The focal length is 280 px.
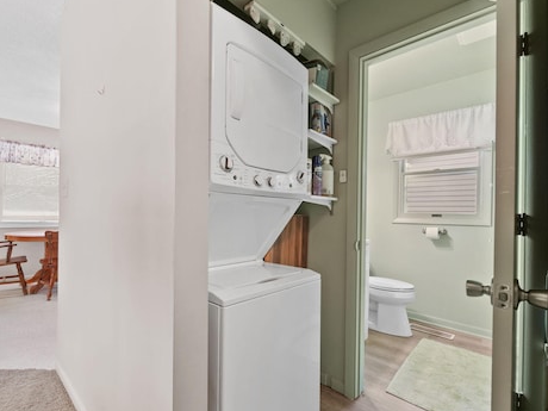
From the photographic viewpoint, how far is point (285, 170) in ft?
4.72

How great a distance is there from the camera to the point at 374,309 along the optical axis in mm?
2889

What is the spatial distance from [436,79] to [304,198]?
2300 millimetres

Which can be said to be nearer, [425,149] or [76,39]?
[76,39]

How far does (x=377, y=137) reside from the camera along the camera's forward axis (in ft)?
11.3

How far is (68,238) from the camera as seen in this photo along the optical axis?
1.70 metres

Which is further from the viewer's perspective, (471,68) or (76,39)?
(471,68)

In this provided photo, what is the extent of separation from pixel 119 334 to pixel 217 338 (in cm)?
44

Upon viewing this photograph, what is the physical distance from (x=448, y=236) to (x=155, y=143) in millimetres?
2977

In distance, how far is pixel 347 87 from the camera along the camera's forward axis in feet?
6.23

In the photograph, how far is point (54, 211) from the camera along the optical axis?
15.6ft

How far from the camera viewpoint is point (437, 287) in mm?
2918

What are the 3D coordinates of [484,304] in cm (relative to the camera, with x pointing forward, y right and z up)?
(262, 194, -93)

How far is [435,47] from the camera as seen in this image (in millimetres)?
2401

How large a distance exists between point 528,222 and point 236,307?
0.93 m

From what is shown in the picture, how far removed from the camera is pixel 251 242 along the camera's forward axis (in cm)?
157

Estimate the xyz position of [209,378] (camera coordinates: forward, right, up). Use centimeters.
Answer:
(99, -24, -64)

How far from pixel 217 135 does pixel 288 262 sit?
1.20 meters

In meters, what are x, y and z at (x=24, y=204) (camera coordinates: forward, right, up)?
(4.46, -4.10, 0.01)

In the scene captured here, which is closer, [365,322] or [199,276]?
[199,276]

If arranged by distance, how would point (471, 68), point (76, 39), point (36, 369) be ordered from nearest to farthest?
1. point (76, 39)
2. point (36, 369)
3. point (471, 68)

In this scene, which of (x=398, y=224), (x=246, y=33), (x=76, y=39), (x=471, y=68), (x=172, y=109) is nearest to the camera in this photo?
(x=172, y=109)

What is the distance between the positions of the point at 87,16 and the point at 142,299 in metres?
1.50
